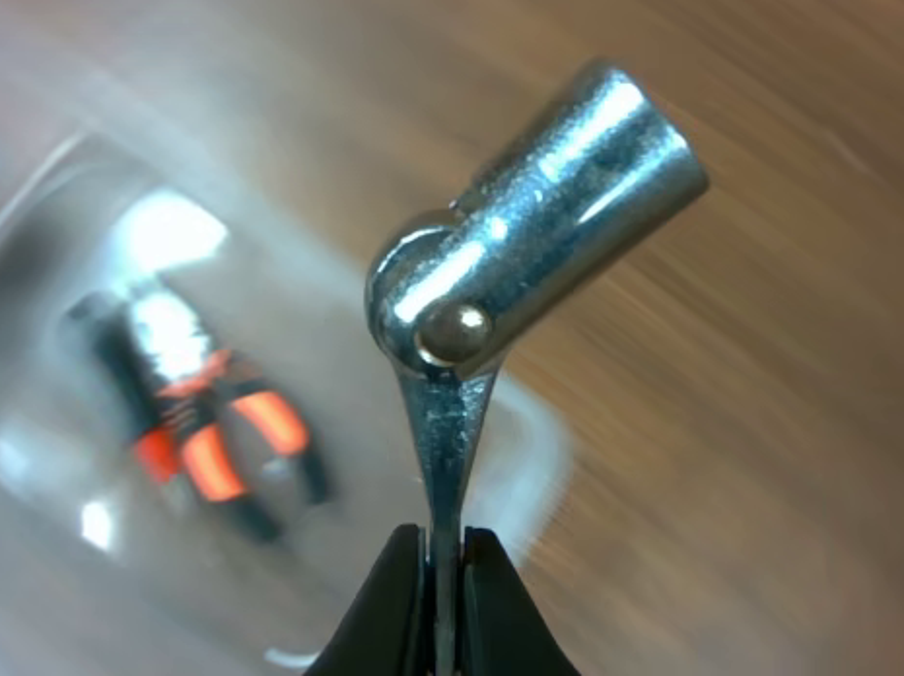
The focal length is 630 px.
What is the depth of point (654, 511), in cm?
31.3
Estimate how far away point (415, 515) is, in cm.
31.3
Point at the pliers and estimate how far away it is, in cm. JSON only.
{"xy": [197, 391], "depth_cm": 32.1}
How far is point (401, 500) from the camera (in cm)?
31.3
